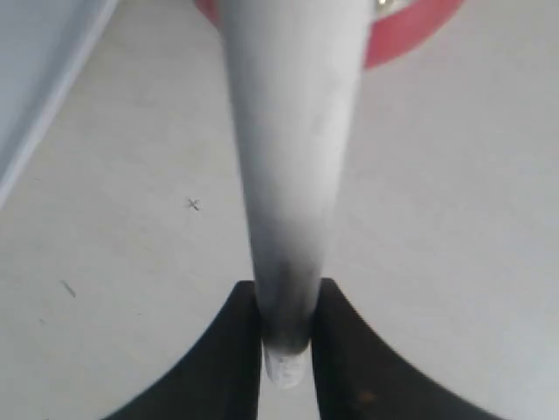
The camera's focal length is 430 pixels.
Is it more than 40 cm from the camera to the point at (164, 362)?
Nope.
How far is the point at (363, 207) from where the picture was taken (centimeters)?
25.3 cm.
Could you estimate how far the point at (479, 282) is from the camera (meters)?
0.250 m.
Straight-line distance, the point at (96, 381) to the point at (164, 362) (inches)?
2.1 in.
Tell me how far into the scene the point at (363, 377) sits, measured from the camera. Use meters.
0.072 m.
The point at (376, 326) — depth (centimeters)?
26.3 cm.
